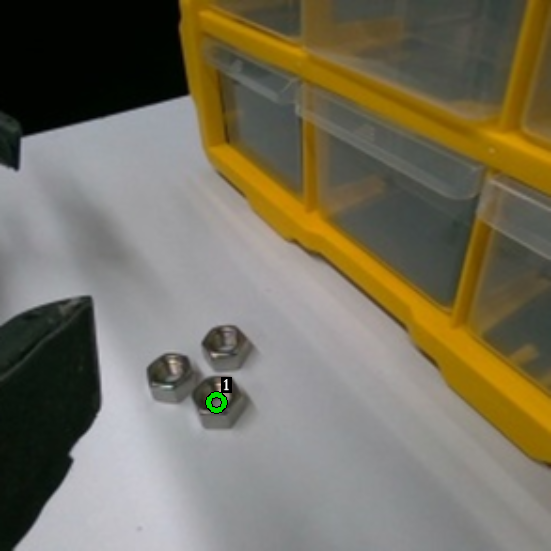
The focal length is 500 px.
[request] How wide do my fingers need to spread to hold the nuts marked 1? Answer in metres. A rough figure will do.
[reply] 0.02
